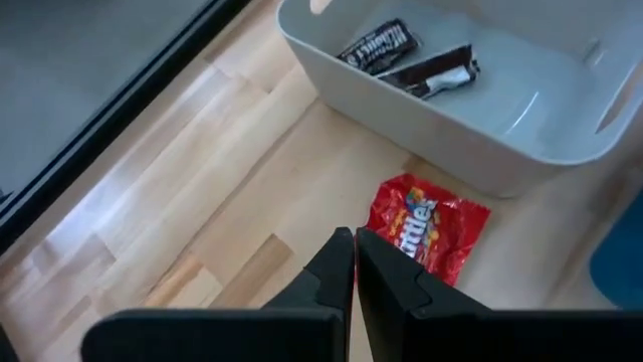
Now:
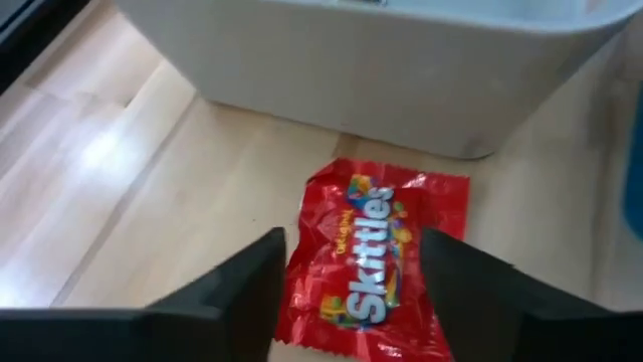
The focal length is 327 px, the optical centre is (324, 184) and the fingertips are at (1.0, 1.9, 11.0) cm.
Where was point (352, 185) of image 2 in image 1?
[410, 193]
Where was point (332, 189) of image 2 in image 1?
[396, 193]
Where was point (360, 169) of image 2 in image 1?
[418, 184]
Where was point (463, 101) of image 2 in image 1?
[491, 169]
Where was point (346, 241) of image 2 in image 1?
[397, 229]
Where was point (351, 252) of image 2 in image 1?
[398, 236]
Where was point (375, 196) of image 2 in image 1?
[423, 205]
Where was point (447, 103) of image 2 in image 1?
[482, 166]
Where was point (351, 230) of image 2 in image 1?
[401, 223]
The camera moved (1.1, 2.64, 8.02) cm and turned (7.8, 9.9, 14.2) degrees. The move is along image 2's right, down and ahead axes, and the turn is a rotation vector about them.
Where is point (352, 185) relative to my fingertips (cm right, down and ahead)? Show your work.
Match in image 1: (410, 193)
Lens distortion: small
Corrected for the turn = (410, 193) rotated by (-7.8, -9.9, -14.2) degrees = (358, 223)
Parallax in y = 223 - 185 = 38 px
Pixels from centre = 223 - 184 = 39 px
Depth = (focal length * move down - pixels from centre * move ahead) / parallax = (327 * 2.64 - 39 * 8.02) / 38 = (863.28 - 312.78) / 38 = 550.5 / 38 = 14.5 cm
Right of the camera = (x - centre x) * depth / focal length = (352 - 324) * 14.5 / 327 = 1.2 cm
Down from the camera = (y - centre y) * depth / focal length = (185 - 184) * 14.5 / 327 = 0.0 cm
Offset = (right, down, depth) - fingertips = (1.2, 0.0, 14.5) - (1.0, 1.9, 11.0) = (0.2, -1.9, 3.5) cm
If I closed now, would that point be between the fingertips? no
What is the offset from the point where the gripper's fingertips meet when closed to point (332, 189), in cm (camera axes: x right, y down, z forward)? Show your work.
Match in image 1: (396, 193)
Lens distortion: small
Corrected for the turn = (396, 193) rotated by (-7.8, -9.9, -14.2) degrees = (345, 226)
Parallax in y = 226 - 189 = 37 px
Pixels from centre = 226 - 184 = 42 px
Depth = (focal length * move down - pixels from centre * move ahead) / parallax = (327 * 2.64 - 42 * 8.02) / 37 = (863.28 - 336.84) / 37 = 526.44 / 37 = 14.2 cm
Right of the camera = (x - centre x) * depth / focal length = (332 - 324) * 14.2 / 327 = 0.3 cm
Down from the camera = (y - centre y) * depth / focal length = (189 - 184) * 14.2 / 327 = 0.2 cm
Offset = (right, down, depth) - fingertips = (0.3, 0.2, 14.2) - (1.0, 1.9, 11.0) = (-0.7, -1.7, 3.2) cm
If I closed now, would that point be between the fingertips? no
